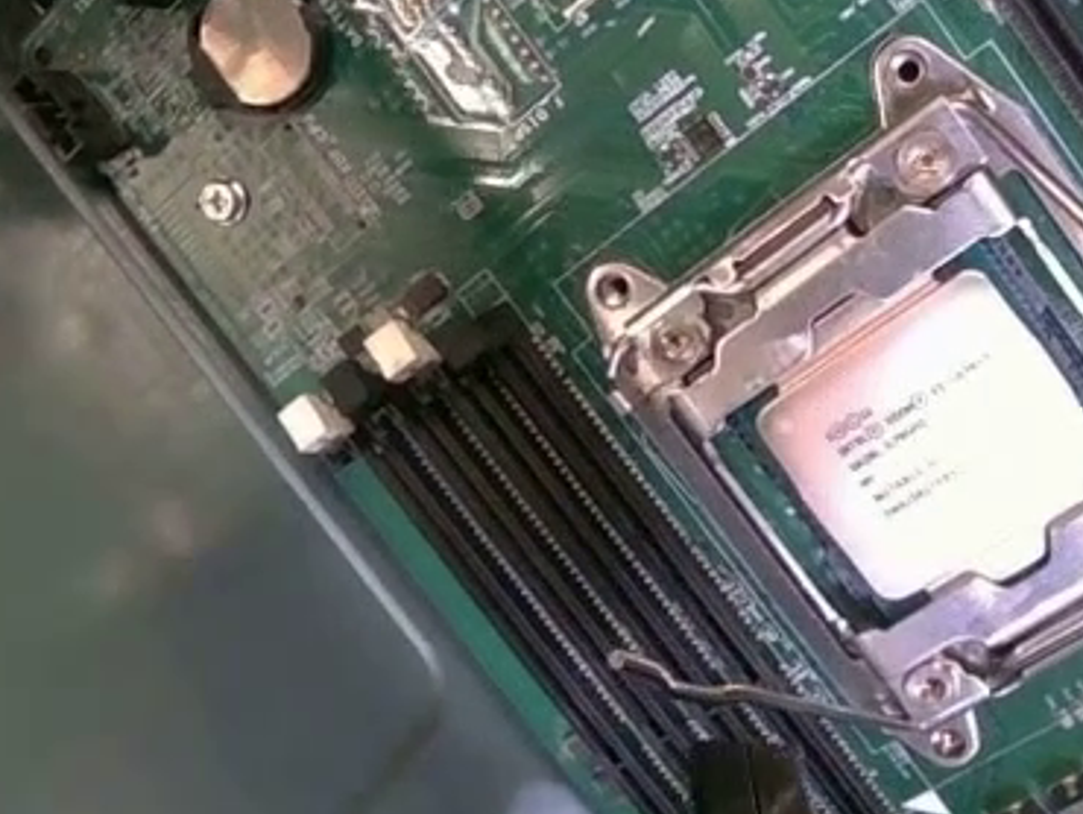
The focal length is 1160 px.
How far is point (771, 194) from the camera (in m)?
0.180
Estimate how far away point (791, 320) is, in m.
0.177
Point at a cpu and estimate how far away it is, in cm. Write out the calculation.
Location: (949, 431)
Edges: (862, 332), (1024, 569)
Apparent span = √((1024 − 862)² + (569 − 332)²) = 287 px
Actual span ≈ 4.5 cm
Distance from the camera = focal length × actual span / apparent span = 1160 × 4.5 / 287 = 18.2 cm
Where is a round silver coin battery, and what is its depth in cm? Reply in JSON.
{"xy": [261, 42], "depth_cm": 18.6}
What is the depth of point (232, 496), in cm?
19.0
